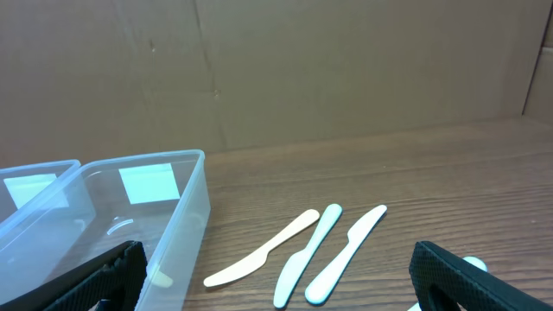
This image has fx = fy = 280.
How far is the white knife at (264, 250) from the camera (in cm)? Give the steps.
Actual size ~ 16.4 cm
Opposite edges: (212, 286), (318, 215)
Size in pixels = sqrt((318 - 212)**2 + (286 - 215)**2) = 128 px
Distance = focal length * actual size / size in pixels = 280 * 16.4 / 128 = 35.9 cm
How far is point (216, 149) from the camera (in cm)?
64.1
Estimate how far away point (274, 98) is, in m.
0.59
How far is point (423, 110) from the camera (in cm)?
60.6
